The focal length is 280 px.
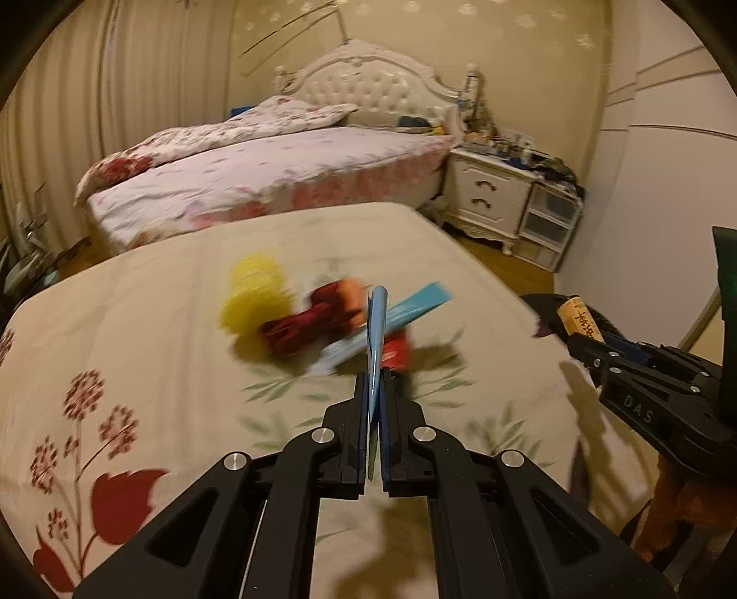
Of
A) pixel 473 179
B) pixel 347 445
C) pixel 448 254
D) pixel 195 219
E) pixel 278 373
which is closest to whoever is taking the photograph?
pixel 347 445

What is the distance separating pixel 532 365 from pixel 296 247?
271 mm

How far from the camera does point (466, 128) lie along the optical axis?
1559 millimetres

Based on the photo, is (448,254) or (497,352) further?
(448,254)

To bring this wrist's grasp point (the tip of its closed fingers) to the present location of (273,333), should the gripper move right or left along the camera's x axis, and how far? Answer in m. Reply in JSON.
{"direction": "left", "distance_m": 0.067}

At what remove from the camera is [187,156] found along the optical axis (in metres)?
0.868

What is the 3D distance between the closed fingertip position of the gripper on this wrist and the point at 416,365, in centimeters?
7.8

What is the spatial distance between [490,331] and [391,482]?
0.648 ft

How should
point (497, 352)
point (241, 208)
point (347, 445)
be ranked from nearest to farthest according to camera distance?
point (347, 445) → point (497, 352) → point (241, 208)

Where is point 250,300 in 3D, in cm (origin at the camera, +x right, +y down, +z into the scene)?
(-8.2, -0.6, 17.8)

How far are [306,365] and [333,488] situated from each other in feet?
0.448

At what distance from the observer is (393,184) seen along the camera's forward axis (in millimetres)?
1008

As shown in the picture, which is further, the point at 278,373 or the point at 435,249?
the point at 435,249

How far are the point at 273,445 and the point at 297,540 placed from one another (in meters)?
0.120

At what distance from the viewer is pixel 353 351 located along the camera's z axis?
0.614 feet

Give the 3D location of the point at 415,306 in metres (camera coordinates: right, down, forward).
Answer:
(0.029, -0.002, 0.188)

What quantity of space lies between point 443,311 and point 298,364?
0.435 ft

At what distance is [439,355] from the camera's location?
0.688 ft

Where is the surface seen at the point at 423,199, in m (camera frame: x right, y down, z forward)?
(0.270, -0.593, 1.431)

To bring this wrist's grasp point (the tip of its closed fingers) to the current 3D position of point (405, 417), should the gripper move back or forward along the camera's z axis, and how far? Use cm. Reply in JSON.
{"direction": "back", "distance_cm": 4.5}

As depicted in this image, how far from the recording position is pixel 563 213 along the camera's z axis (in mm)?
1325

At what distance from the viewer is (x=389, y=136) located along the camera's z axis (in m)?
1.280

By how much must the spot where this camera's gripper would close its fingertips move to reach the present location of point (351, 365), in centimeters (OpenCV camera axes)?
(-1.5, 0.4, 6.7)

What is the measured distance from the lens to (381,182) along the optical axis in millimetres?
928

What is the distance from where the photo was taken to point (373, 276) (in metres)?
0.278

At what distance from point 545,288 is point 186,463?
171.4 cm

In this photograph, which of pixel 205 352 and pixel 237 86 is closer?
pixel 205 352
